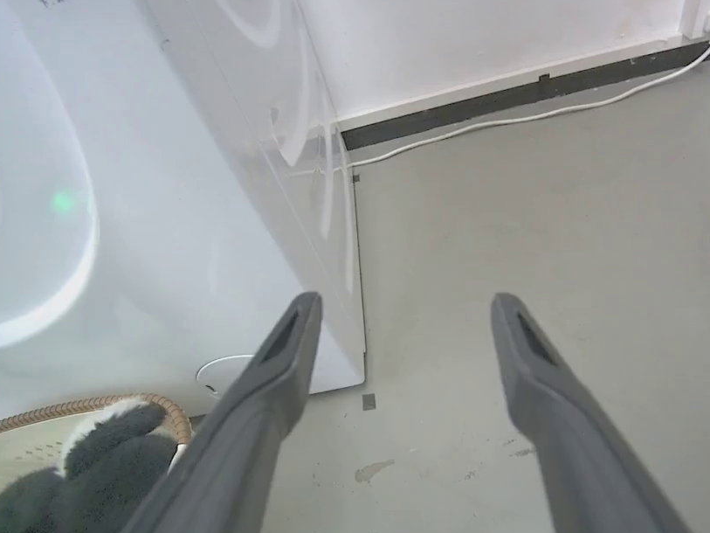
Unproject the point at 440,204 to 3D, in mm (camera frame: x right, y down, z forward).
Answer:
(144, -105, 716)

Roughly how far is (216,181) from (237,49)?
11.7 cm

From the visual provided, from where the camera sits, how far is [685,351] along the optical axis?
17.71 inches

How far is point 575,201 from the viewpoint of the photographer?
2.087 feet

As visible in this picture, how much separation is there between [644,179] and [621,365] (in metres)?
0.33

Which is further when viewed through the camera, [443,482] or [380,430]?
[380,430]

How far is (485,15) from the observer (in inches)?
27.87

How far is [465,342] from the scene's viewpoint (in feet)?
1.77

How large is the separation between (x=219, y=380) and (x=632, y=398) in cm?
45.3

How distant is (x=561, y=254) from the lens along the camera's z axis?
581mm

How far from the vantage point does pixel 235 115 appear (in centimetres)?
29.4

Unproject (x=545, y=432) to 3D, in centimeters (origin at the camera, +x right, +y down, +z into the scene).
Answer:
(3.5, 3.1, 7.6)

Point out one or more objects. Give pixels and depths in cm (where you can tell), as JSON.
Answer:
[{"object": "plush", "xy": [90, 486], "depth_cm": 40.9}, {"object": "white cable", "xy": [535, 114]}]

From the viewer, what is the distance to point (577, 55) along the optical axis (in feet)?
2.47

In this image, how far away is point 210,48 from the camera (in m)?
0.28

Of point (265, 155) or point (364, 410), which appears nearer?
point (265, 155)

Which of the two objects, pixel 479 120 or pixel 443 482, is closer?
pixel 443 482

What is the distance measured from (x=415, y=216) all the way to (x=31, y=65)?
1.790 feet
